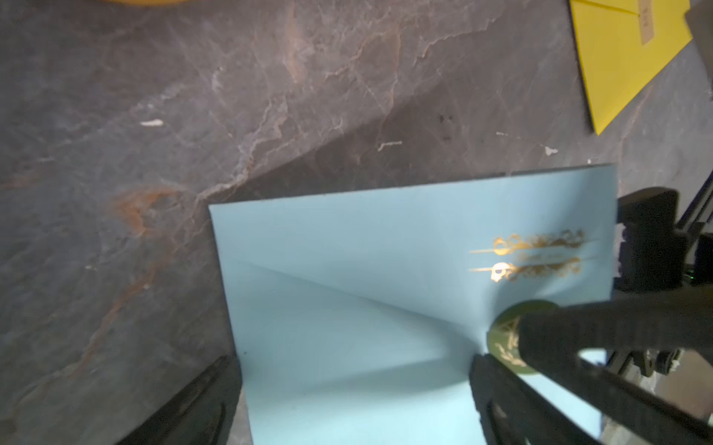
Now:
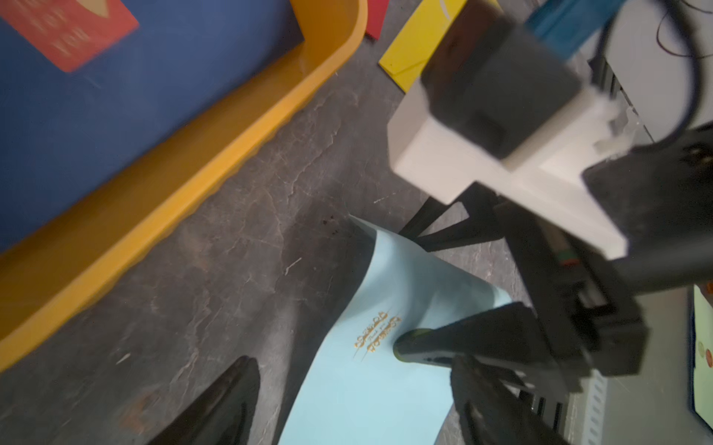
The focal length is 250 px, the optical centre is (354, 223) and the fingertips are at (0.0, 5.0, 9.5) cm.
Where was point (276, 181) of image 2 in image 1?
[413, 28]
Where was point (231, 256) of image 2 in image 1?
[330, 83]
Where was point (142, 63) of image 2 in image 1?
out of view
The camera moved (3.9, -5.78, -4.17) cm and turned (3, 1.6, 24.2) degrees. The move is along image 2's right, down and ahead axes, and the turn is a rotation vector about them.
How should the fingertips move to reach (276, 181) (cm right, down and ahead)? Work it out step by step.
Match in image 1: (413, 28)
Lens distortion: small
With the camera's turn undone = (413, 28) rotated by (-3, -1.6, -24.2) degrees = (325, 43)
Parallax in y = 43 - 181 = -138 px
Pixels from centre = 43 - 223 = -180 px
Depth = (focal length × move down - pixels from centre × move ahead) / parallax = (250 × (-5.78) - (-180) × (-4.17)) / (-138) = (-1445 - 750.6) / (-138) = -2195.6 / (-138) = 15.9 cm
Right of the camera ≈ -4.9 cm
Down from the camera ≈ -2.5 cm
Offset = (right, down, depth) - fingertips = (-4.9, -2.5, 15.9) - (0.0, 5.0, 9.5) = (-4.9, -7.5, 6.4) cm
Between the fingers? no
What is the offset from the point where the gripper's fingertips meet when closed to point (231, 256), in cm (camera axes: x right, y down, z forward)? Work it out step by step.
Match in image 1: (330, 83)
Lens distortion: small
With the camera's turn undone = (330, 83) rotated by (-3, -1.6, -24.2) degrees = (272, 121)
Parallax in y = 121 - 256 = -135 px
Pixels from centre = 121 - 223 = -102 px
Depth = (focal length × move down - pixels from centre × move ahead) / parallax = (250 × (-5.78) - (-102) × (-4.17)) / (-135) = (-1445 - 425.34) / (-135) = -1870.34 / (-135) = 13.9 cm
Right of the camera = (x - centre x) × depth / focal length = (231 - 354) × 13.9 / 250 = -6.8 cm
Down from the camera = (y - centre y) × depth / focal length = (256 - 223) × 13.9 / 250 = 1.8 cm
Offset = (right, down, depth) - fingertips = (-6.8, 1.8, 13.9) - (0.0, 5.0, 9.5) = (-6.8, -3.2, 4.4) cm
Between the fingers? no
